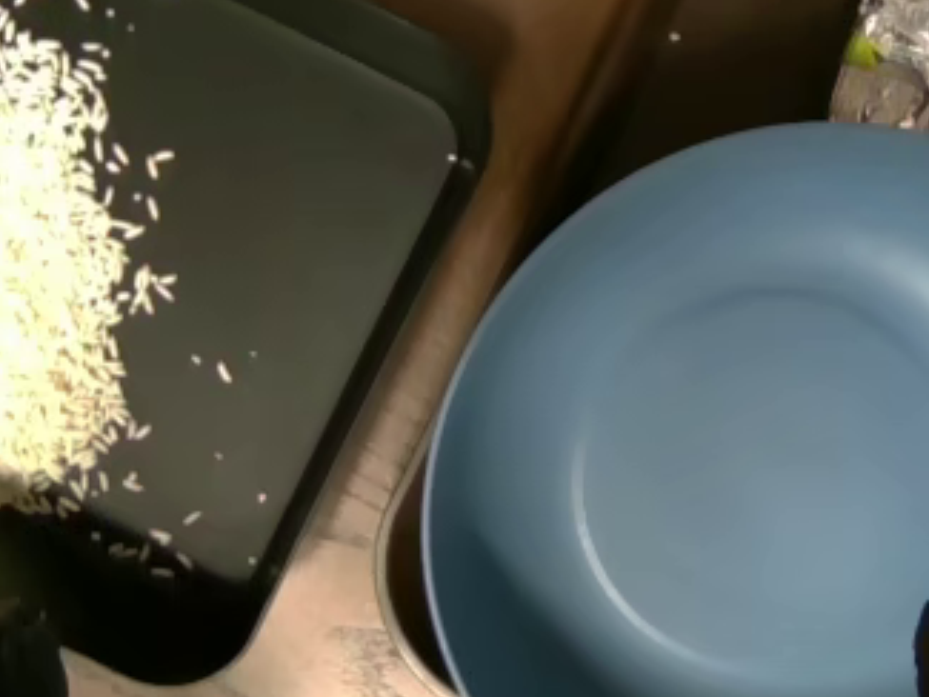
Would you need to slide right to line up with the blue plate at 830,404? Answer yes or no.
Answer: Yes
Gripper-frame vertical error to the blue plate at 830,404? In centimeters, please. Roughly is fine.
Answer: Down: 7 centimeters
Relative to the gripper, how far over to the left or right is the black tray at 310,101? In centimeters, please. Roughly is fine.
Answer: Left: 5 centimeters
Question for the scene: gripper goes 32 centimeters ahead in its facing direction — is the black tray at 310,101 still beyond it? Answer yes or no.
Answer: No
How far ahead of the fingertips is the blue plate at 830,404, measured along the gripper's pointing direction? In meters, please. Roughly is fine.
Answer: 0.17 meters
